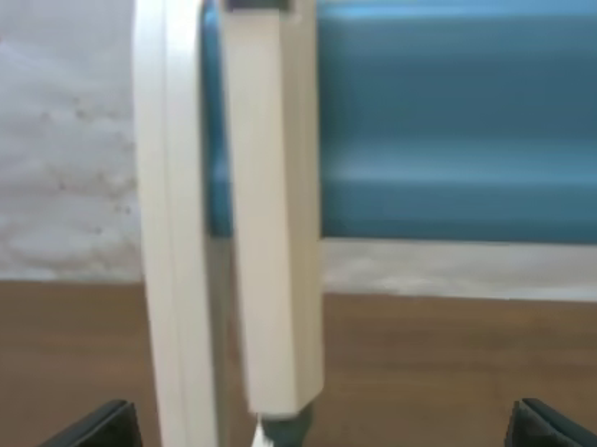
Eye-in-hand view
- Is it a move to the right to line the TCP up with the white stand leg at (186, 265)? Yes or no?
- No
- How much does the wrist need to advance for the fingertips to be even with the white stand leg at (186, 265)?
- Roughly 60 mm ahead of the tips.
